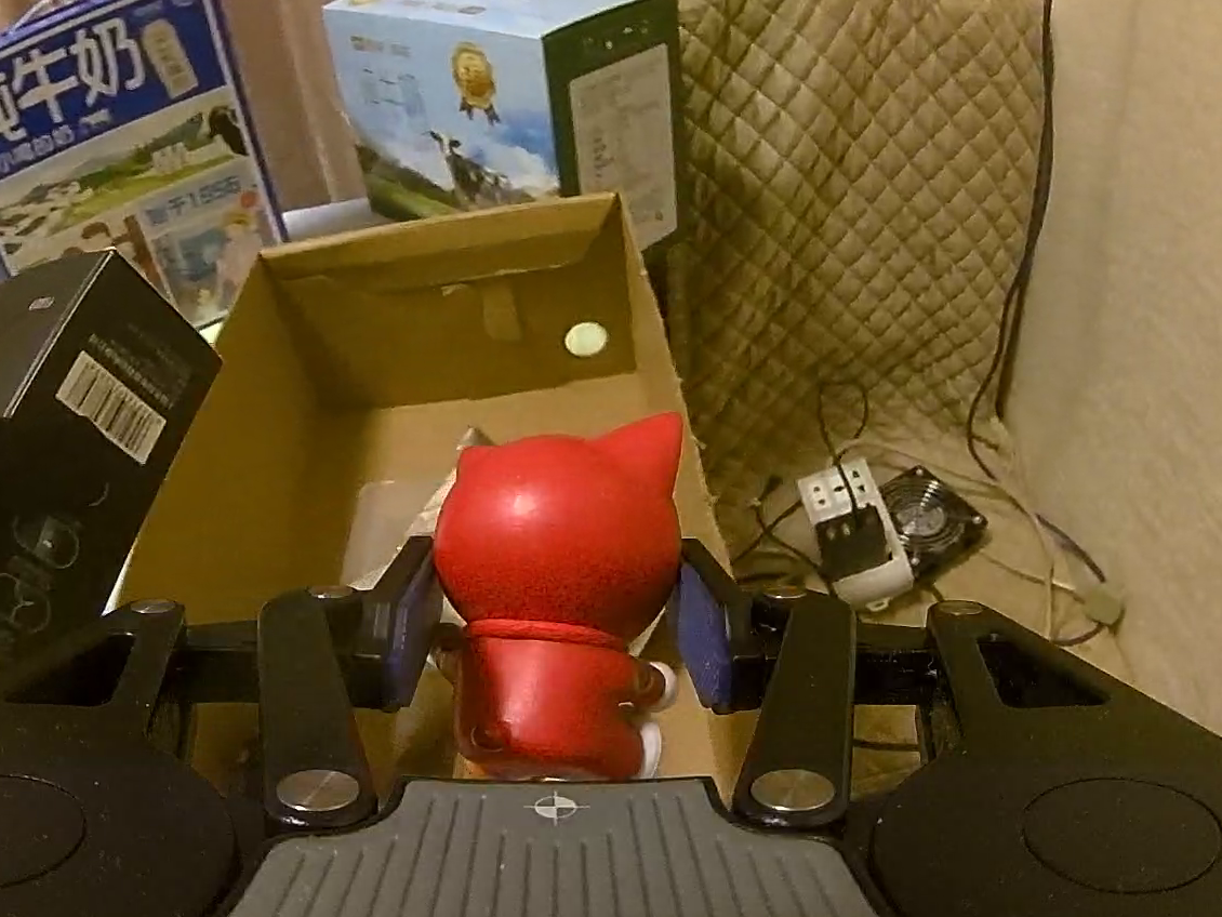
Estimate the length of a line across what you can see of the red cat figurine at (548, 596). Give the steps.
True size ~ 3.5 cm
Opposite edges: (448, 596), (668, 596)
Apparent size = 668 - 448 = 220 px
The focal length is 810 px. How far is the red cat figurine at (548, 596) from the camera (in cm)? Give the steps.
Depth = focal length * true size / apparent size = 810 * 3.5 / 220 = 12.9 cm
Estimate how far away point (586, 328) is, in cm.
47.8
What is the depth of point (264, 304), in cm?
43.4
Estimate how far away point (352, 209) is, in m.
0.733
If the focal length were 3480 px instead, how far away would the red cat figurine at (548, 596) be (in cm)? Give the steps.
Depth = focal length * true size / apparent size = 3480 * 3.5 / 220 = 55.4 cm
